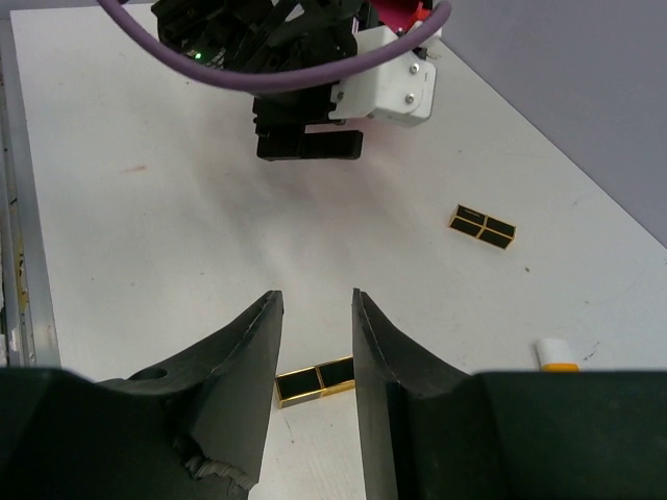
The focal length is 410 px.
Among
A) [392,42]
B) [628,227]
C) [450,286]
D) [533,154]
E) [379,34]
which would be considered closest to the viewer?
[392,42]

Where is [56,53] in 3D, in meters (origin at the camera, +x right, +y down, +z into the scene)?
(-0.406, -0.297, 0.592)

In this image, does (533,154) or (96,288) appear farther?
(533,154)

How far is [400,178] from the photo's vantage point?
0.540 m

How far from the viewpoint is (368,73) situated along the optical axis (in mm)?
266

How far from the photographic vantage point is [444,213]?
51.4 cm

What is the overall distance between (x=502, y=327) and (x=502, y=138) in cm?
33.6

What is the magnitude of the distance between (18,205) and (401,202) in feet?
1.420

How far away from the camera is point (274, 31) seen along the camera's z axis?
9.21 inches

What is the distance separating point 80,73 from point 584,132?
731 millimetres

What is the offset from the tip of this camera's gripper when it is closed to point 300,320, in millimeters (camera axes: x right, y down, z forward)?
(-26, 46, 249)

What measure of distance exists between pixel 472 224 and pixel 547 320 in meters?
0.134

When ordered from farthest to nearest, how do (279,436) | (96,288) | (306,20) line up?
(96,288) → (279,436) → (306,20)

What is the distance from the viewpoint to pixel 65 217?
42.8 cm

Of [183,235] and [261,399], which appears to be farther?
[183,235]

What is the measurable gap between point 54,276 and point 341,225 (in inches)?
11.66

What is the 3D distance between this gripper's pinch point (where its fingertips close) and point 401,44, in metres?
0.179

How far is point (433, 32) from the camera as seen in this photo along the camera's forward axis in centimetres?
24.9

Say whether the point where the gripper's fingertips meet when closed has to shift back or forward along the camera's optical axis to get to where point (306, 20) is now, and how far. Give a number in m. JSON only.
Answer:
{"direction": "forward", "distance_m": 0.073}

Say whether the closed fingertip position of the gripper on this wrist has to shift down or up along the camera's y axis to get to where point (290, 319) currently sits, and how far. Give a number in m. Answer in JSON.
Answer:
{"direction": "down", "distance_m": 0.045}

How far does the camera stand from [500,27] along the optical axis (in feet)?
2.169

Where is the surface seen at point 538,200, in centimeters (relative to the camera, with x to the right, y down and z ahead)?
(27.9, -7.6, 55.5)

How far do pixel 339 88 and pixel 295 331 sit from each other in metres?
0.221

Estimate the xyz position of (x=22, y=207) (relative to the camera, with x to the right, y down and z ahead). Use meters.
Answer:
(-0.334, -0.052, 0.432)

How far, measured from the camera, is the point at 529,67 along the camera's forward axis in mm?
637

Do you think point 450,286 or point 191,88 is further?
point 191,88

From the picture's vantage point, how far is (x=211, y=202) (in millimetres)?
469
